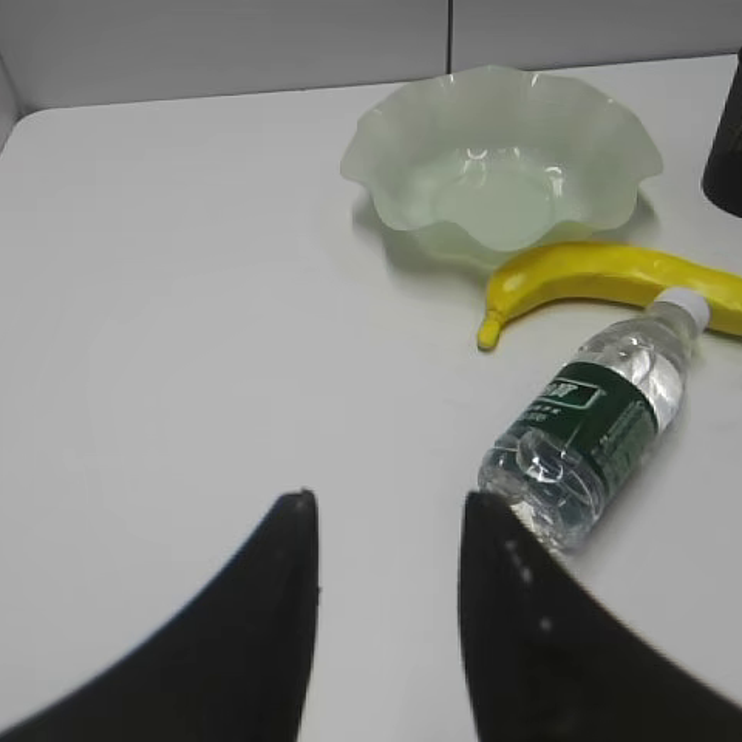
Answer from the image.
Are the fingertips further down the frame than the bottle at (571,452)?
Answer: yes
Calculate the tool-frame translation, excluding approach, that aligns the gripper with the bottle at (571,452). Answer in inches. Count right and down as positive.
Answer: (3.5, 3.8)
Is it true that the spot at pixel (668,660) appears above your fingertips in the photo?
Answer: no
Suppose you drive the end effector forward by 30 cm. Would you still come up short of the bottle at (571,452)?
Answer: no
